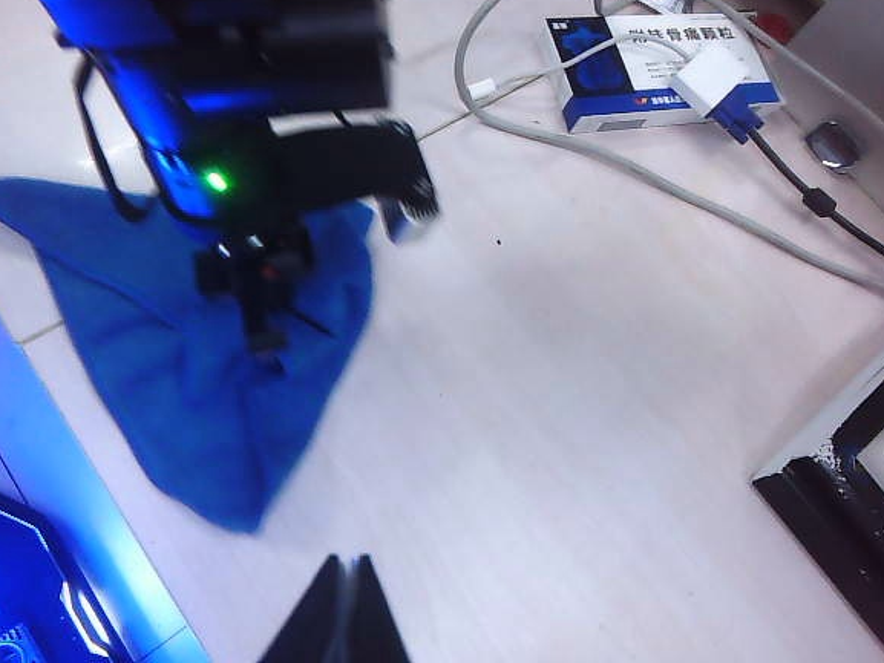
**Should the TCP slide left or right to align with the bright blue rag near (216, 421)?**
left

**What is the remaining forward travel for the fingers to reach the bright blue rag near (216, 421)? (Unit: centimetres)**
23.0

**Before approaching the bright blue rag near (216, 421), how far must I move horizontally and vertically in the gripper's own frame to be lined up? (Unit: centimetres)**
left: 10.5 / down: 18.3

